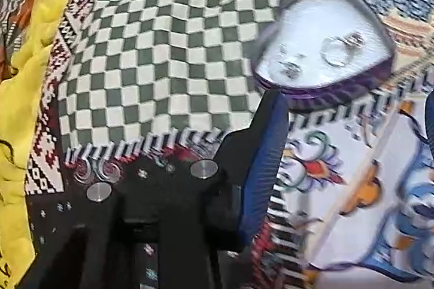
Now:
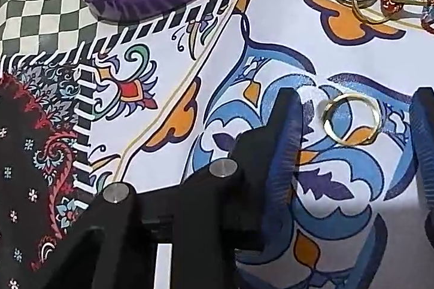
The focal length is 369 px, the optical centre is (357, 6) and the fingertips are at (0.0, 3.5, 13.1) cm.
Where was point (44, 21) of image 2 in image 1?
[212, 100]
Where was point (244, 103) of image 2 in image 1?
[433, 185]
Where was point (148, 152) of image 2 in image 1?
[344, 216]
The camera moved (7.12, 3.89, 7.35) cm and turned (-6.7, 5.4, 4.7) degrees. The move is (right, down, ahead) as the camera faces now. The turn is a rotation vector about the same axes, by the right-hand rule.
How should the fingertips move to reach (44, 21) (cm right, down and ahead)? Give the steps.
In image 1: (212, 100)
Lens distortion: too large to triangulate
Depth ≈ 16.4 cm
Right of the camera ≈ -19.1 cm
Down from the camera ≈ 0.9 cm
Offset = (right, down, depth) - fingertips = (-19.1, 0.9, 16.4) - (0.0, 3.5, 13.1) = (-19.1, -2.6, 3.3) cm
Is that point where the fingertips would close? no
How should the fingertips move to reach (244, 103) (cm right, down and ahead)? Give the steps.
In image 1: (433, 185)
Lens distortion: too large to triangulate
Depth ≈ 12.5 cm
Right of the camera ≈ -4.1 cm
Down from the camera ≈ 3.5 cm
Offset = (right, down, depth) - fingertips = (-4.1, 3.5, 12.5) - (0.0, 3.5, 13.1) = (-4.1, 0.0, -0.6) cm
Is that point where the fingertips would close? maybe
